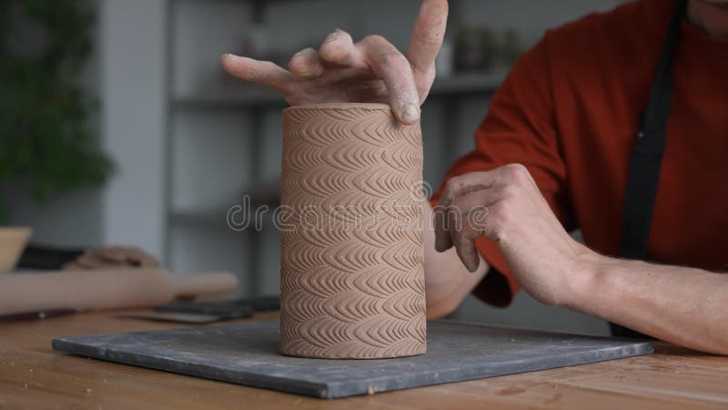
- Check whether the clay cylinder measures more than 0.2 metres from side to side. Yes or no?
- no
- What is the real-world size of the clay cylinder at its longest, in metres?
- Around 0.188 metres long.
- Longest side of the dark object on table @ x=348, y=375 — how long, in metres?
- Roughly 0.434 metres.
